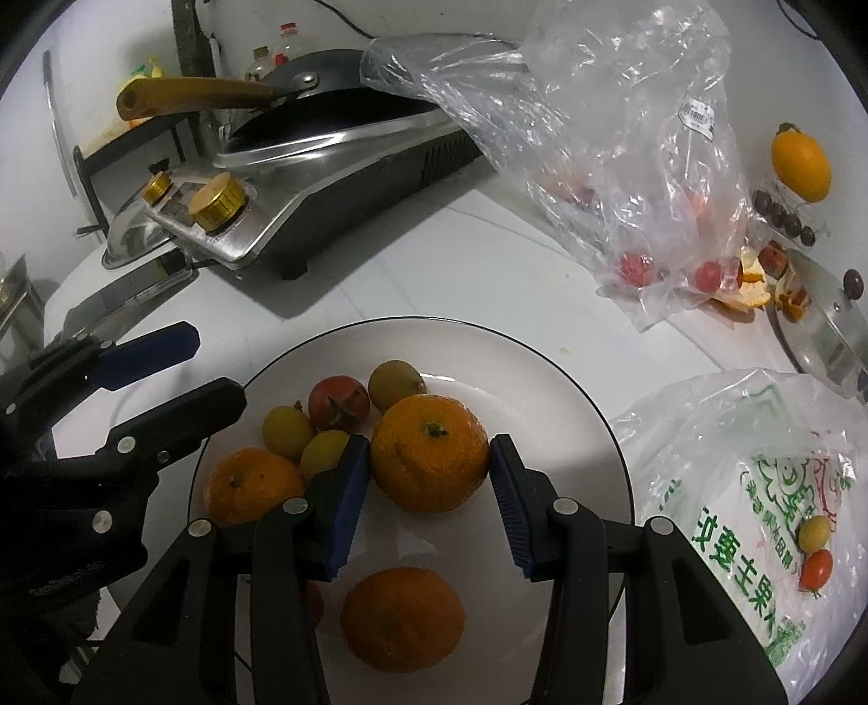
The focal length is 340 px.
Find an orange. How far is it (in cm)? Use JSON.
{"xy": [429, 446], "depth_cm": 10.4}
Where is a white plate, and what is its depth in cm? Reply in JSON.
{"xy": [519, 395], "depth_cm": 14.5}
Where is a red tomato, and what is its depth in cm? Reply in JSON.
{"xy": [339, 402], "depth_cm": 13.3}
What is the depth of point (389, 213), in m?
0.299
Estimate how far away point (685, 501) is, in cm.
11.8
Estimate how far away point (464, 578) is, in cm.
10.8
